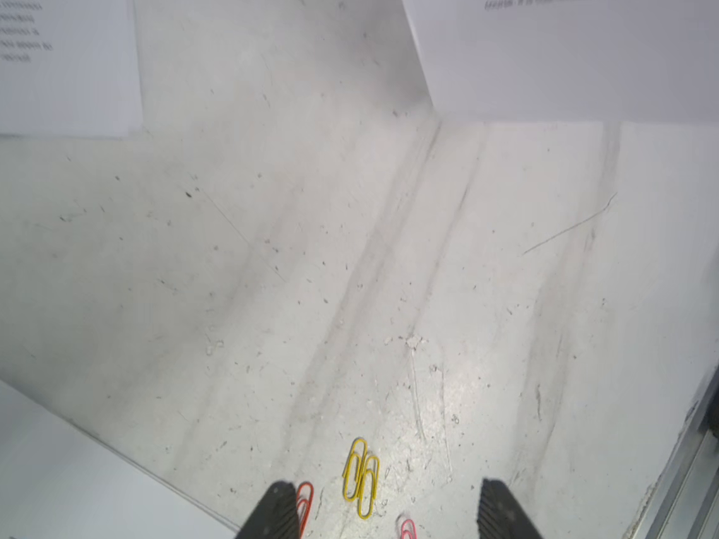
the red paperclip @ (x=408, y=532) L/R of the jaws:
right
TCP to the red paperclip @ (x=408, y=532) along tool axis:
74 millimetres
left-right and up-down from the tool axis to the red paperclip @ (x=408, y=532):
right: 16 millimetres / down: 129 millimetres
